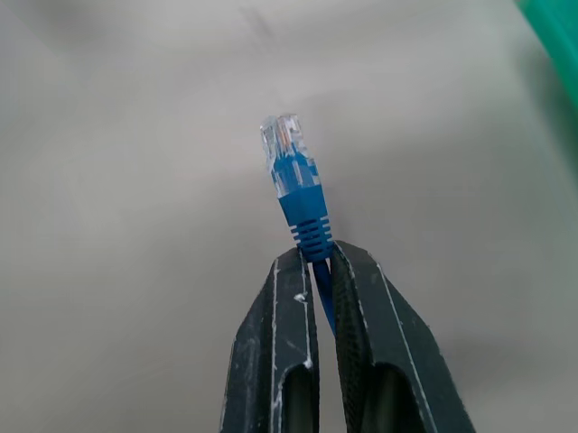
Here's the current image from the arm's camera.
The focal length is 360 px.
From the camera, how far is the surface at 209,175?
13.2 centimetres
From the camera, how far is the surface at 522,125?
13.4 centimetres
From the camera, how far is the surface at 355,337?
6.5 centimetres
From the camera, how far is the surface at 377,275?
7.6 centimetres
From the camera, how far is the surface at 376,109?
13.7 centimetres
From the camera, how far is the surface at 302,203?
9.1 centimetres
